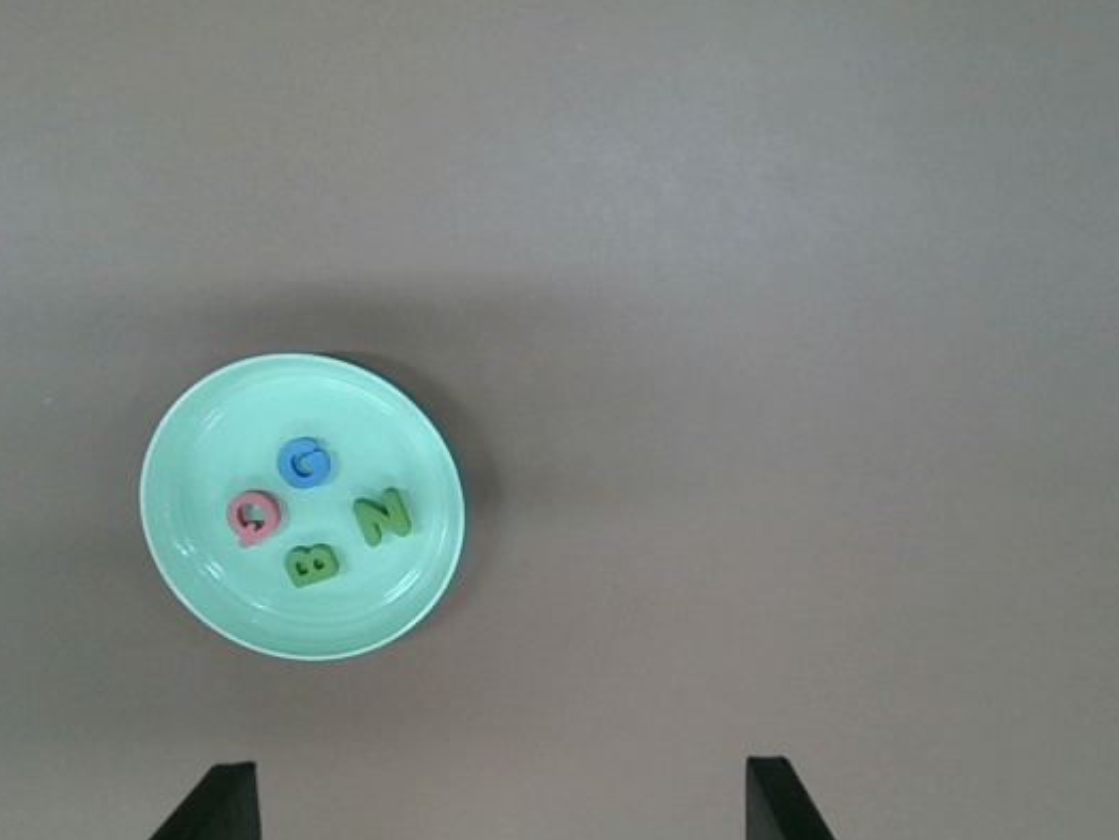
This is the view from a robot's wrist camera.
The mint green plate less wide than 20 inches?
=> Yes.
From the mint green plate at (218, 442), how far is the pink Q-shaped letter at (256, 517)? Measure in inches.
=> Approx. 2.1 inches.
